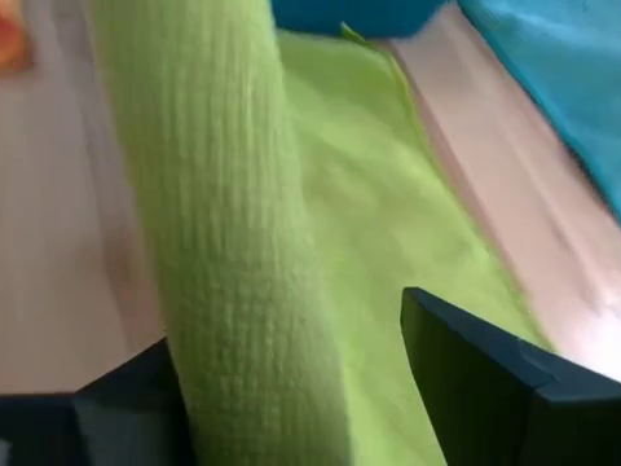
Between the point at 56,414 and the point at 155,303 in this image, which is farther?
the point at 155,303

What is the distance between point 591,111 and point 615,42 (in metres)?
0.05

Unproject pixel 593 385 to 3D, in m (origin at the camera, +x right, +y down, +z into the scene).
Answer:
(0.040, 0.022, 0.061)

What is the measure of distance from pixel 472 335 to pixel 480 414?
0.043 ft

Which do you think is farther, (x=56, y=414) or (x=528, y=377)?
(x=528, y=377)

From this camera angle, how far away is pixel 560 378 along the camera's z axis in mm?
62

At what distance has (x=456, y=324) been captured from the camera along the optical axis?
0.08m

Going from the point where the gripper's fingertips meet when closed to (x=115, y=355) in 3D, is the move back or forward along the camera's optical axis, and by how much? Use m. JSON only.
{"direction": "forward", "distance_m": 0.041}

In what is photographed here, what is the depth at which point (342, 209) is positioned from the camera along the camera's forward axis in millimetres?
203

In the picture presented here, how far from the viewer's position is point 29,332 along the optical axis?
0.477 feet

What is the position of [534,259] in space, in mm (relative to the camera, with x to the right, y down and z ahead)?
(118, 14, 227)

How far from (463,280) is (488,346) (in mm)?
140

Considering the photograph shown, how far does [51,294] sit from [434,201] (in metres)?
0.18

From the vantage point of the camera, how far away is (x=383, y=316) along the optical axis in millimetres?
184

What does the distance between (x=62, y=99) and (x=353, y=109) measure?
0.15 metres

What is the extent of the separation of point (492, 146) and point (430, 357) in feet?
0.67

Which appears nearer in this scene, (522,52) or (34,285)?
(34,285)

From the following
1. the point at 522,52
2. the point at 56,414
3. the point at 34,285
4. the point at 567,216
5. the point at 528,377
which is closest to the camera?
the point at 56,414

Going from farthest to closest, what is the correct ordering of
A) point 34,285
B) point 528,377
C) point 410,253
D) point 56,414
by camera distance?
point 410,253
point 34,285
point 528,377
point 56,414

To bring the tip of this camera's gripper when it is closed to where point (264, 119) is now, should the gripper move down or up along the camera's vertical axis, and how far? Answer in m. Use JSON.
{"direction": "up", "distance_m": 0.035}

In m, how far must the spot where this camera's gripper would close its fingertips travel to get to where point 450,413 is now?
0.04

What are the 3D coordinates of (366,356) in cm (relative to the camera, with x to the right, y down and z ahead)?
(2.3, 5.1, 17.4)

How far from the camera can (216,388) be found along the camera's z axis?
0.06 m

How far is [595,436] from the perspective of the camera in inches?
1.94

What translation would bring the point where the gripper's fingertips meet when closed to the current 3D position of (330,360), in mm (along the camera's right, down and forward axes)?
(-2, 1, -42)

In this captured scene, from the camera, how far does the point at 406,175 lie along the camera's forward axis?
22.5 cm

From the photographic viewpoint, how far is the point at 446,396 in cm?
8.4
